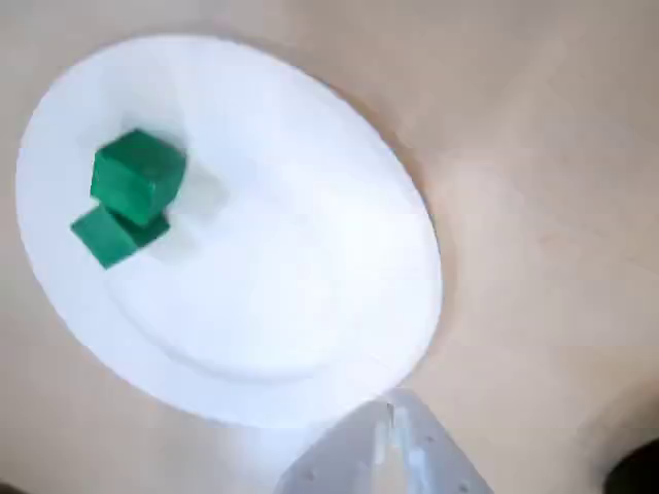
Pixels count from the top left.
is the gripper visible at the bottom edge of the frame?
Yes, part of a grey gripper shows at the bottom edge.

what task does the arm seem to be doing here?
Probably picking or placing blocks

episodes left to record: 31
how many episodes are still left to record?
31 episodes

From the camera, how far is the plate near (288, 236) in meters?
About 0.153 m.

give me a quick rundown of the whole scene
A white oval plate sits on a light tan surface with two green blocks touching each other near its left side. A grey gripper comes in from the bottom, and something dark is partly visible in the lower right corner.

